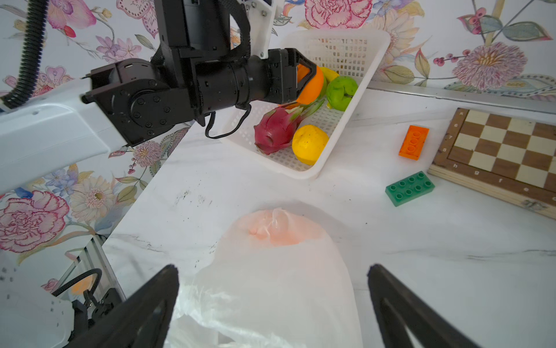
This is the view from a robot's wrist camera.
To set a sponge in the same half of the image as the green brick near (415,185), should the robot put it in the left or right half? right
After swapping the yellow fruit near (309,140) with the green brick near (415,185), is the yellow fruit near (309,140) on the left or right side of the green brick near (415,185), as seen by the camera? right
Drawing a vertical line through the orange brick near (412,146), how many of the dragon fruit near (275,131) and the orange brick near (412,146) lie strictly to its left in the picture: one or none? one
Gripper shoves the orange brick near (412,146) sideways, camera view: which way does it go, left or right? right
